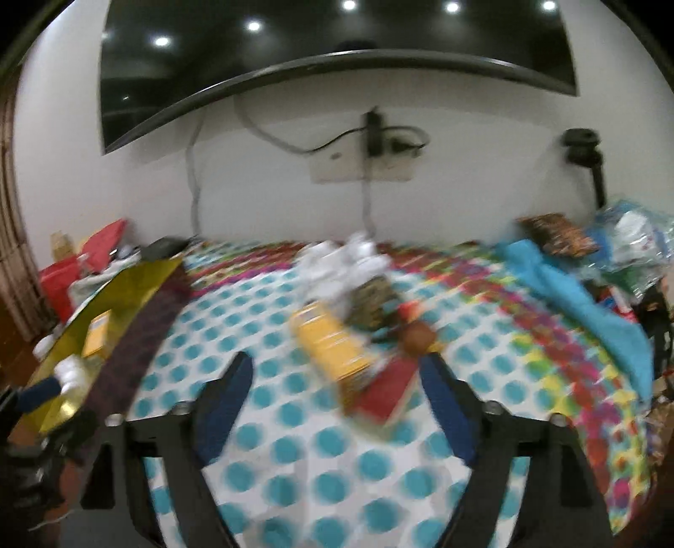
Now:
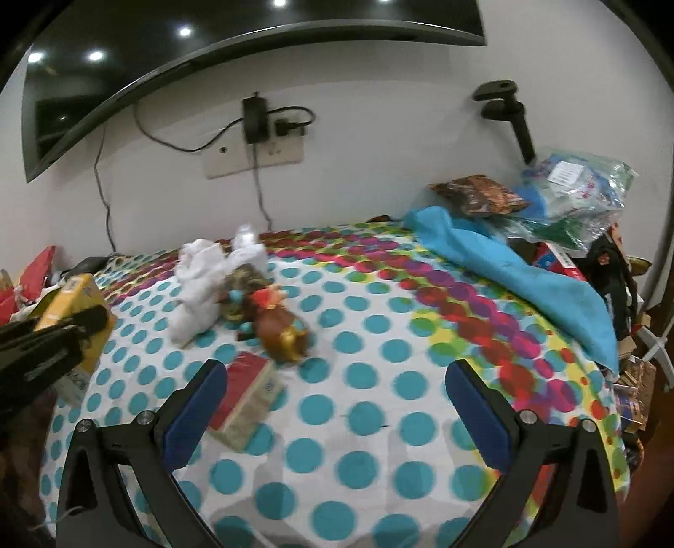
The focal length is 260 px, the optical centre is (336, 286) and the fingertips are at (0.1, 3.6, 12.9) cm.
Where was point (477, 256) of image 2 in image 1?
[560, 292]
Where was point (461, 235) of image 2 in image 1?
[549, 272]
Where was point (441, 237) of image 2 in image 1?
[529, 269]
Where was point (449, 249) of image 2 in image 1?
[535, 282]
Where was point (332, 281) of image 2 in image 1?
[443, 299]
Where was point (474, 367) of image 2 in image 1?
[553, 384]
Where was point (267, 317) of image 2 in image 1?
[415, 328]
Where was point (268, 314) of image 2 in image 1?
[416, 326]
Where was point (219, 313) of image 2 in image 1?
[349, 316]
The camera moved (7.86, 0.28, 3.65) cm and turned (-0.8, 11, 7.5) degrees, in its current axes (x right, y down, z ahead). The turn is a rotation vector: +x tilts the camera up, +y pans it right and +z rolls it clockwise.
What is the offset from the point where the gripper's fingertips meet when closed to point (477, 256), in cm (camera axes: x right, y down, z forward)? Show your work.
Match in image 1: (560, 292)
Lens distortion: too large to triangulate
Depth by eye ≈ 24.5 cm
Right of the camera ≈ 14.9 cm
Down from the camera ≈ -3.2 cm
Offset = (right, down, depth) - fingertips = (14.9, -3.2, 24.5) - (0.1, 3.6, 12.9) = (14.8, -6.8, 11.6) cm
Between the fingers? no
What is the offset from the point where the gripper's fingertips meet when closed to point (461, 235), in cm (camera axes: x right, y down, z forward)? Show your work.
Match in image 1: (549, 272)
Lens distortion: too large to triangulate
Depth by eye ≈ 27.0 cm
Right of the camera ≈ 14.4 cm
Down from the camera ≈ -5.9 cm
Offset = (right, down, depth) - fingertips = (14.4, -5.9, 27.0) - (0.1, 3.6, 12.9) = (14.3, -9.5, 14.1) cm
Between the fingers? no
